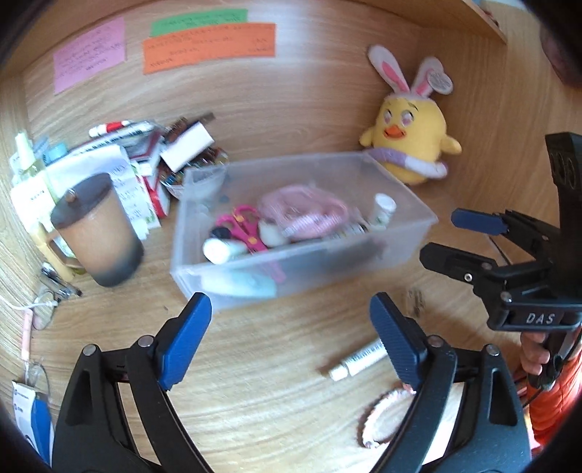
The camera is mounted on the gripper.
What's the depth of the small white bottle @ (382, 209) in this frame? Roughly is fine.

Around 0.25 m

What's the depth to the yellow chick plush @ (411, 142)? Roughly is fine.

Around 0.31 m

What's the distance to the white tube @ (358, 360) from the camera position? Roughly is fine.

Around 0.16 m

The spot at pixel (424, 344): more than 0.04 m from the lens or not? (Y/N)

Y

Give the depth of the spot at pixel (179, 81) relative to the camera. Roughly is fine.

Around 0.25 m

what is distance of the spot at pixel (292, 350) to the camera
Roughly is fine.

Around 0.18 m

